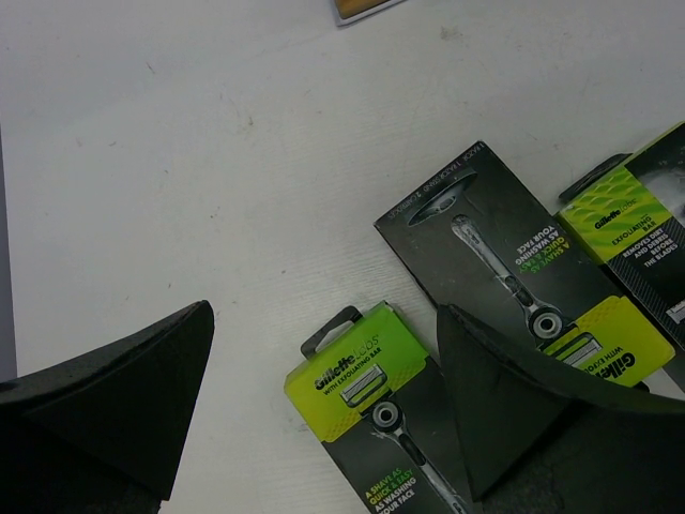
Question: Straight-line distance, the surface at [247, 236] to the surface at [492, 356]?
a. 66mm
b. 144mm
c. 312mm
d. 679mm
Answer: c.

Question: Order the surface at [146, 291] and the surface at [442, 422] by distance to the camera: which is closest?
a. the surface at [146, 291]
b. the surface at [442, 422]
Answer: b.

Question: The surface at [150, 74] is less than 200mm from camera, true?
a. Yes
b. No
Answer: b.

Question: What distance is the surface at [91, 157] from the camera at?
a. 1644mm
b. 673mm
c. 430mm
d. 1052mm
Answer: c.

